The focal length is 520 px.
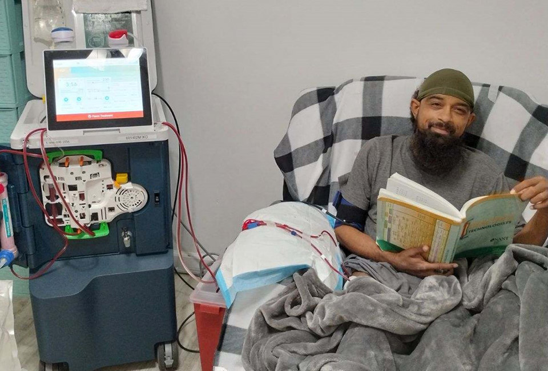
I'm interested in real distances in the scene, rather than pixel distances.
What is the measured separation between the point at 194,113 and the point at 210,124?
7 cm

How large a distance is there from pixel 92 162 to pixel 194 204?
0.71 meters

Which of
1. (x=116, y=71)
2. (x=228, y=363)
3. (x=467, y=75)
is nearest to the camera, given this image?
(x=228, y=363)

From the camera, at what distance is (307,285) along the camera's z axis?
4.04 ft

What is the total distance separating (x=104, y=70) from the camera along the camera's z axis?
143 cm

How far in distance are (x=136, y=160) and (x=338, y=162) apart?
624 millimetres

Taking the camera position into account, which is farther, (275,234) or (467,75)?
(467,75)

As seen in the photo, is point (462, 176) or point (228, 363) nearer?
point (228, 363)

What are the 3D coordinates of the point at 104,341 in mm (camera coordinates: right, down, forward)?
(-517, 473, 1590)

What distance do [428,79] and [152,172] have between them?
33.4 inches

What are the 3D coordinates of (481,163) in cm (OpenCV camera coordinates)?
(61, -6, 153)

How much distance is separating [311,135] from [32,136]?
32.3 inches

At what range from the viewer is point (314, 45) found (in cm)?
181

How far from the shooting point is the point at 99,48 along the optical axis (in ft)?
4.70

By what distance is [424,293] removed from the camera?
4.00 ft

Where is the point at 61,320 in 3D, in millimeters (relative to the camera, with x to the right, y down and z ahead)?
(-604, 384, 1484)

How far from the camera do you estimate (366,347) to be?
1.06 metres

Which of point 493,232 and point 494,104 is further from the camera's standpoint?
point 494,104

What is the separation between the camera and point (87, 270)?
156 centimetres

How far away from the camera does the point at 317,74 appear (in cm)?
184

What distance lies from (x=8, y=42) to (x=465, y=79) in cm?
140

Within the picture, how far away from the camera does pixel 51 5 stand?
167 centimetres

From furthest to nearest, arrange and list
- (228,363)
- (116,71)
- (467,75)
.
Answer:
(467,75)
(116,71)
(228,363)
